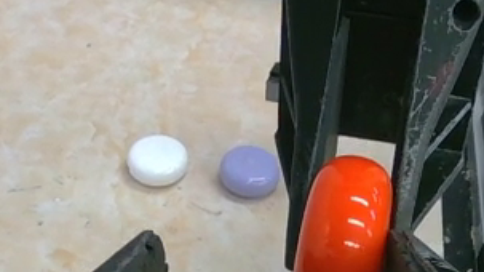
Does moving the white round disc at (157, 159) to the image centre require decreasing its x-coordinate?
A) no B) yes
Answer: A
Reading across the image the way English is read, which one comes earlier, the pale purple round disc at (249, 170) or the white round disc at (157, 159)?
A) the white round disc B) the pale purple round disc
Answer: A
